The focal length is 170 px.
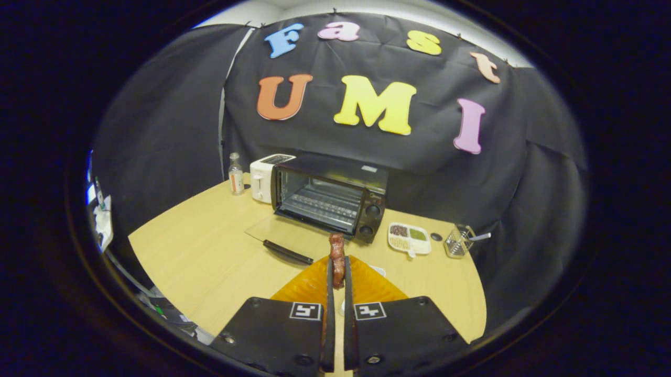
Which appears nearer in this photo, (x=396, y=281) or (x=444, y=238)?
(x=396, y=281)

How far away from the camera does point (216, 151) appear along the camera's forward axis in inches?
34.63

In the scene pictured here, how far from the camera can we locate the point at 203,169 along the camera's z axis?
841mm

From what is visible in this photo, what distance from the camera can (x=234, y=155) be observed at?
58.5 centimetres

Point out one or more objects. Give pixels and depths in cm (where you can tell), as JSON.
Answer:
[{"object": "black toaster oven", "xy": [335, 196], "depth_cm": 65.8}, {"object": "white divided dish", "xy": [410, 238], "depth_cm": 50.4}, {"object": "white toaster", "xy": [262, 178], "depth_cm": 55.7}, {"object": "orange mat", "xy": [314, 283]}, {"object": "wire basket", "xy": [459, 241]}, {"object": "wooden table", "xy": [209, 251], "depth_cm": 34.2}]

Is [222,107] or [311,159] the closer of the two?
[311,159]

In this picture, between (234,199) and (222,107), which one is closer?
(234,199)

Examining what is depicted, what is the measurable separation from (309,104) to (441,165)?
27.96 inches

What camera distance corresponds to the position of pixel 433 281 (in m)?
0.338

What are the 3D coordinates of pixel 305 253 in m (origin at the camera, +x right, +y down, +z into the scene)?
(-0.096, 0.197, 0.429)

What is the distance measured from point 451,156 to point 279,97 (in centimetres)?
91.6

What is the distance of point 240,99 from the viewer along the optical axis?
733mm

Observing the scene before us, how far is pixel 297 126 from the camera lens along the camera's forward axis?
75.5 centimetres

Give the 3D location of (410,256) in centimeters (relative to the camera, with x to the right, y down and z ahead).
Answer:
(20.7, 22.0, 43.0)

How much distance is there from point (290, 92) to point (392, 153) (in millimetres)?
619

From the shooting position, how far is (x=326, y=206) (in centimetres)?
59.4

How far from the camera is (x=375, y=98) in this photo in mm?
644

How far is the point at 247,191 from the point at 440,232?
890 mm
